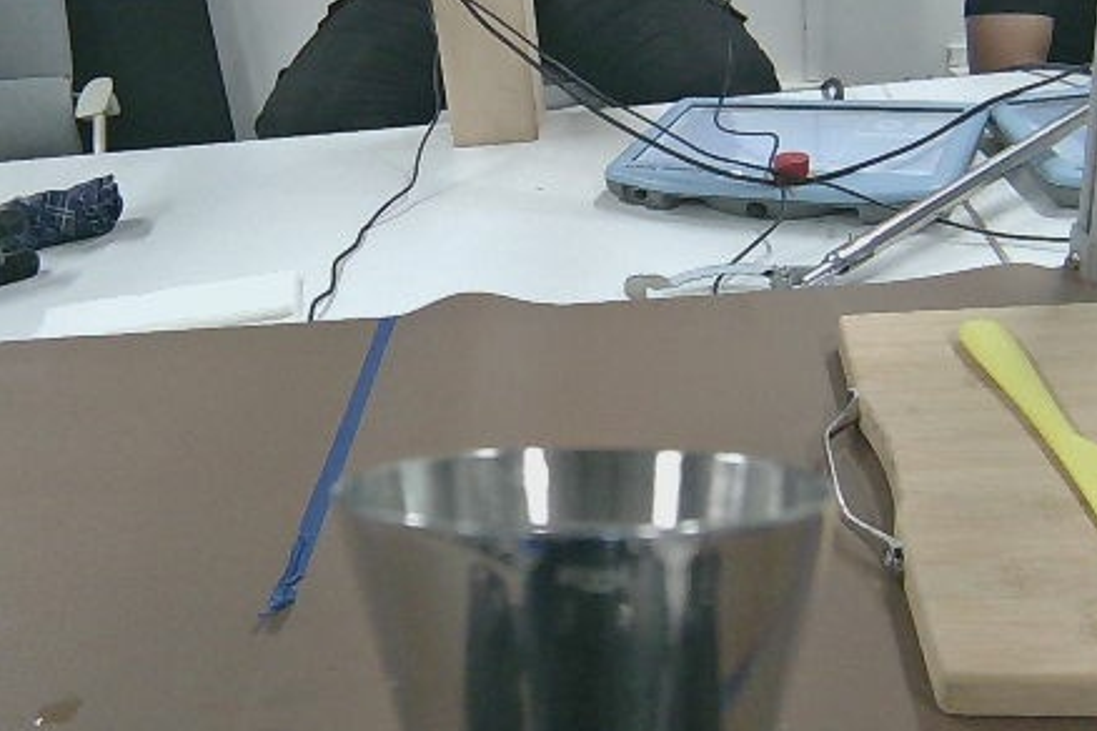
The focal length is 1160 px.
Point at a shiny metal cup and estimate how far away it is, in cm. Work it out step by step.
Position in the image: (587, 609)
Edge pixels: (384, 659), (785, 659)
Span in pixels = 785 - 384 = 401 px
True span ≈ 7.3 cm
Distance = focal length · true span / span in pixels = 1160 · 7.3 / 401 = 21.1 cm
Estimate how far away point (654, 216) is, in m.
1.014
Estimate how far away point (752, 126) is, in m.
1.098
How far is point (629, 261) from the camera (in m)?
0.934
